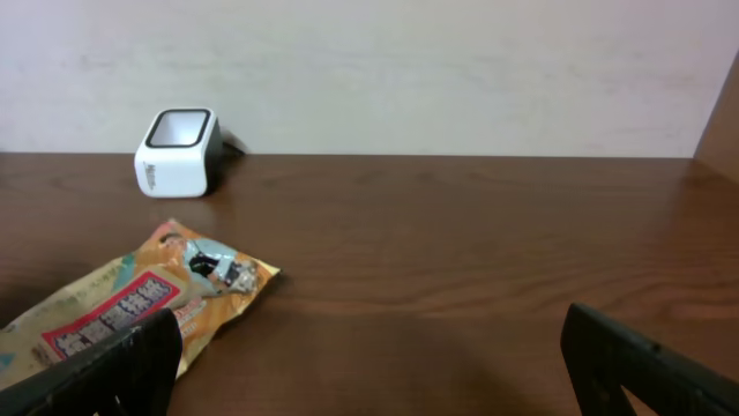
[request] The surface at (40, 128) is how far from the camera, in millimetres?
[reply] I'd say 590 mm.
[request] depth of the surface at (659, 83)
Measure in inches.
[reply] Roughly 20.6 in from the viewpoint.
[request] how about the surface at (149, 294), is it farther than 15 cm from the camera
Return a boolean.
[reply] true
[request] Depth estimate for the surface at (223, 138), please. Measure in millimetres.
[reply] It's 587 mm away.
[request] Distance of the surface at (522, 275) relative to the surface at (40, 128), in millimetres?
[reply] About 731 mm, straight-line.
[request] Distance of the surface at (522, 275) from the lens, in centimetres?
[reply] About 35.2 cm.
